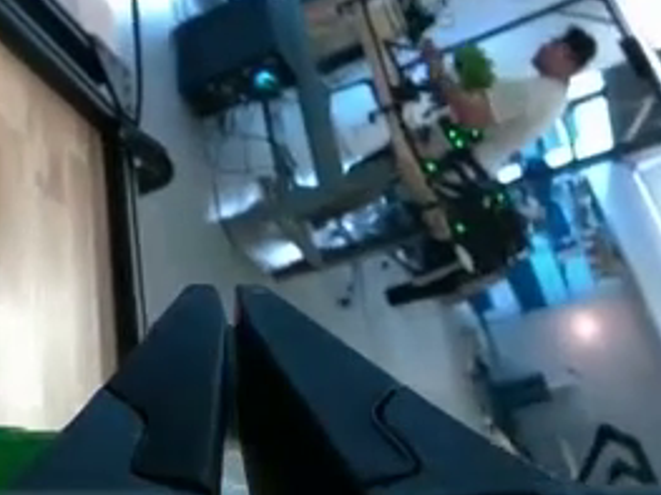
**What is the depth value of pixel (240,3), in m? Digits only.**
3.604

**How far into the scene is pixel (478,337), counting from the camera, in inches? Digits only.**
185.6

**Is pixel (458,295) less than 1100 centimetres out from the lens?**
Yes.

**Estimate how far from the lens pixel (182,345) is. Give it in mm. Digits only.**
84

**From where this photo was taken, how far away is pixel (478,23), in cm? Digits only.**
442.6

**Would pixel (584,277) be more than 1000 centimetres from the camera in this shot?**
No.

